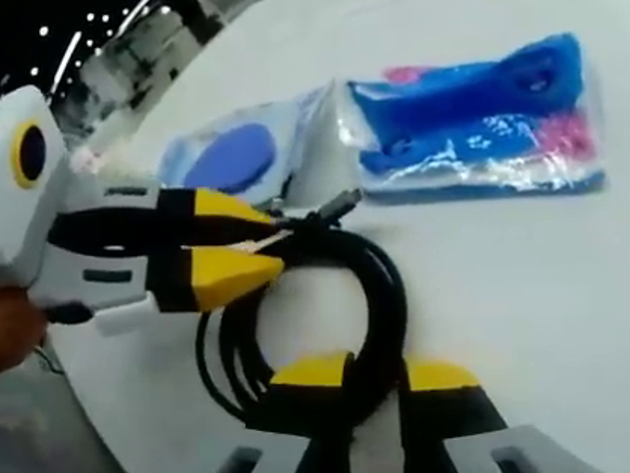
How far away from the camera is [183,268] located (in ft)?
0.448

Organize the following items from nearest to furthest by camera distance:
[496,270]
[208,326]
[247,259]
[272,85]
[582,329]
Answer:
[582,329] → [496,270] → [247,259] → [208,326] → [272,85]

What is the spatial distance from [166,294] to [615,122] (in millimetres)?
243

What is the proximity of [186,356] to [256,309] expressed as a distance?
69 mm

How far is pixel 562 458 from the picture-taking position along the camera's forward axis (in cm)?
4.0

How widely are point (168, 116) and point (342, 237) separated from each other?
1.854 feet

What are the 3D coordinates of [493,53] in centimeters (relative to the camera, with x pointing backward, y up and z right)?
(-18.2, 13.8, 12.8)

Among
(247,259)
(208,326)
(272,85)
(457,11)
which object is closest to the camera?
(247,259)

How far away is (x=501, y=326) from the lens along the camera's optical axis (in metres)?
0.106

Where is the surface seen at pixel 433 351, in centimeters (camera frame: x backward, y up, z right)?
(-11.7, -4.7, 4.6)

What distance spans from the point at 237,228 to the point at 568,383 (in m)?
0.169

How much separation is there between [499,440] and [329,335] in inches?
4.01

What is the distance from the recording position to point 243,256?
0.493 feet

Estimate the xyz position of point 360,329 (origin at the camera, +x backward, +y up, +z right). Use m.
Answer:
(-0.141, -0.042, 0.020)

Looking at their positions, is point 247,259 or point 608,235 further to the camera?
point 247,259

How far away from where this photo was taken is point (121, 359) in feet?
0.790

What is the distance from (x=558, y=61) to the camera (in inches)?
3.98

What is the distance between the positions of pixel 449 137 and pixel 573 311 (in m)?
0.108

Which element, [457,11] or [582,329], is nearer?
[582,329]

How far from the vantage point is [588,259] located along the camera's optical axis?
3.72 inches

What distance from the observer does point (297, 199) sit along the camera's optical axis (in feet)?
0.686

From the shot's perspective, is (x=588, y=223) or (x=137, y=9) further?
(x=137, y=9)

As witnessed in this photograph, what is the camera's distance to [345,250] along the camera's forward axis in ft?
0.512
